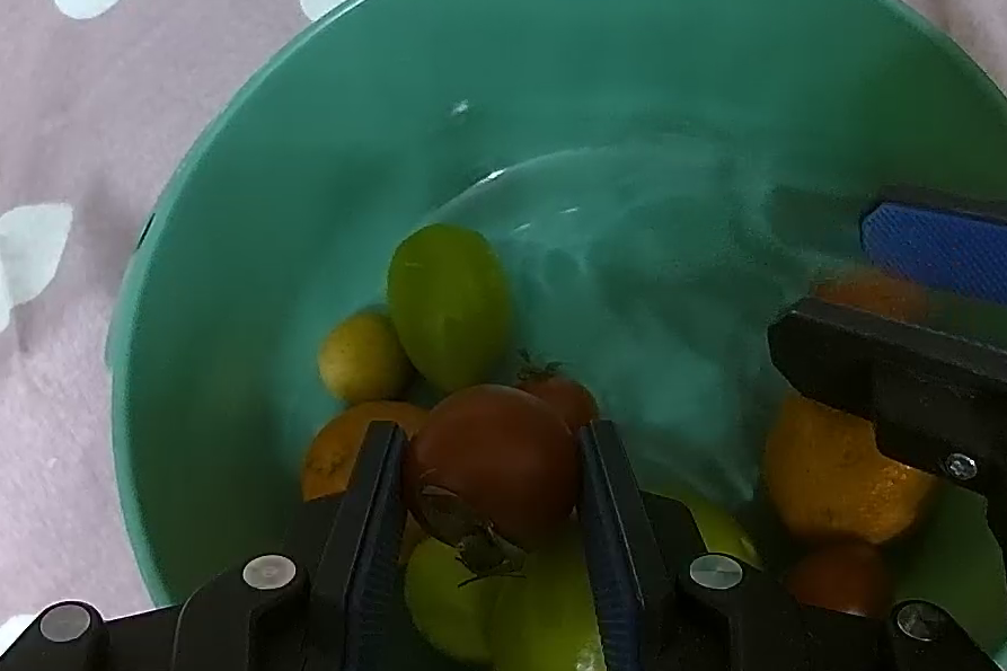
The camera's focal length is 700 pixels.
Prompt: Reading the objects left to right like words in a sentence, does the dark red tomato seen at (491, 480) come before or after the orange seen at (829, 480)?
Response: before

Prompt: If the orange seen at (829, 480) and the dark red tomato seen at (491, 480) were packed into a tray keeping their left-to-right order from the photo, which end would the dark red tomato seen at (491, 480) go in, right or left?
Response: left

